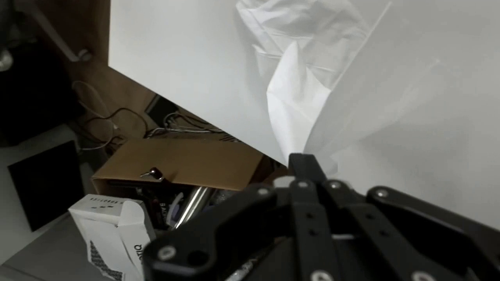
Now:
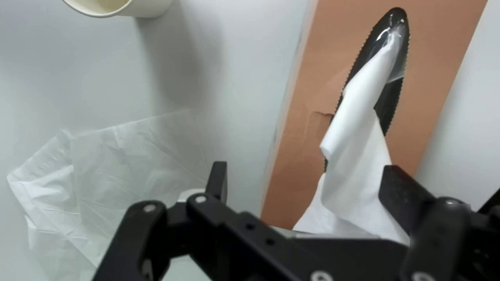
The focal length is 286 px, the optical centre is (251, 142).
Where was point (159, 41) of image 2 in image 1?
out of view
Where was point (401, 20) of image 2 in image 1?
out of view
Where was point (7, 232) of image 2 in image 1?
[235, 66]
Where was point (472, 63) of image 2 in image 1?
out of view
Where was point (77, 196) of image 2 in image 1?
[304, 14]
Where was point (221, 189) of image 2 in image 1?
on the gripper
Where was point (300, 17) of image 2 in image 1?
out of view
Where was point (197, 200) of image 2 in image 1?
on the gripper
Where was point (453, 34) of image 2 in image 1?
out of view
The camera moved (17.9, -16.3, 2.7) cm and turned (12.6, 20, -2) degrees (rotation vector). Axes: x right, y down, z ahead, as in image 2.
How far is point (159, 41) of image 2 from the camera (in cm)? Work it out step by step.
Match in image 1: out of view, so can't triangulate
Depth by eye ≈ 34.4 cm
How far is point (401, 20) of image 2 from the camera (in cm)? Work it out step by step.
Match in image 1: out of view, so can't triangulate
Depth by eye ≈ 20.5 cm
